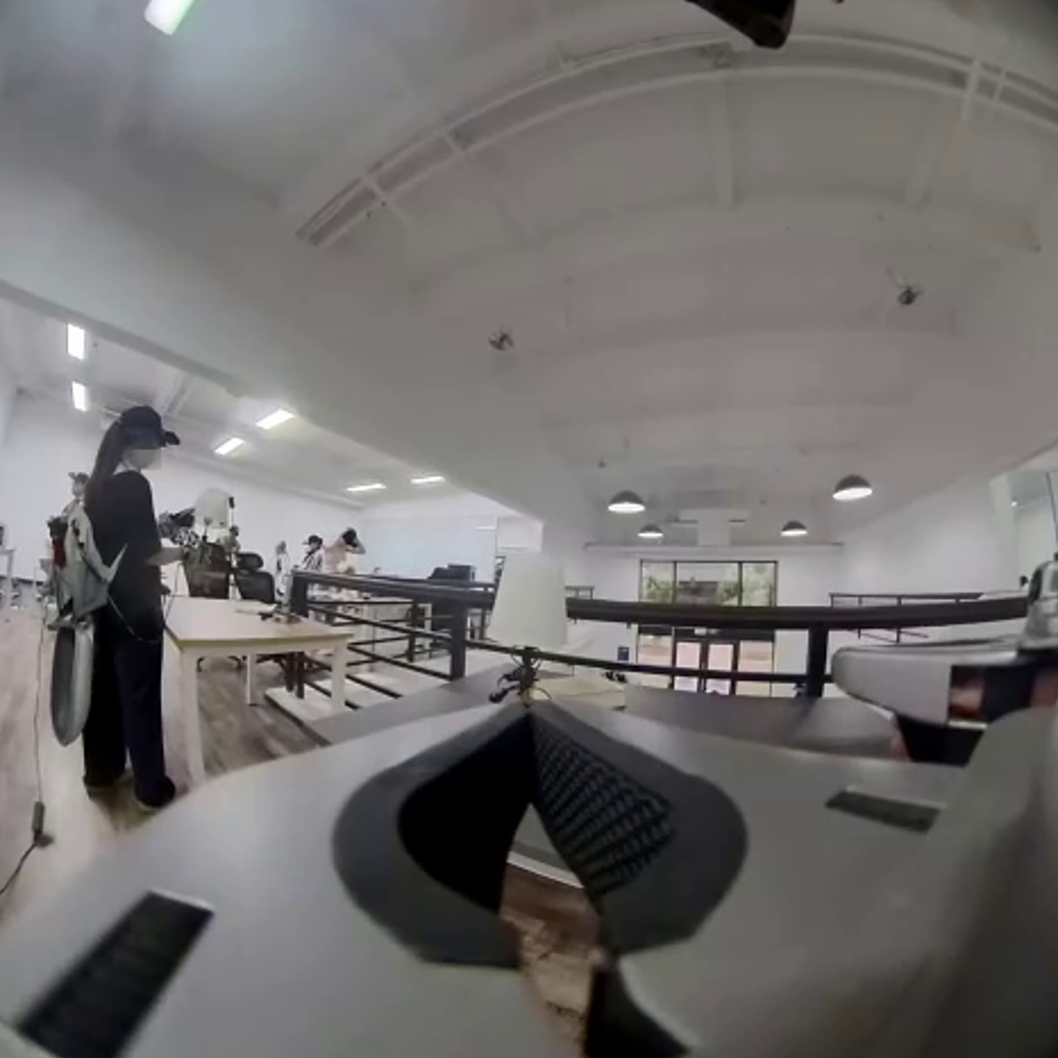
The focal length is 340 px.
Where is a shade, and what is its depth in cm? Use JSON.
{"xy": [530, 616], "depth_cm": 61.9}
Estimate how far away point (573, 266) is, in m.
2.30
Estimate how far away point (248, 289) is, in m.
1.57
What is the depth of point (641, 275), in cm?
229.6
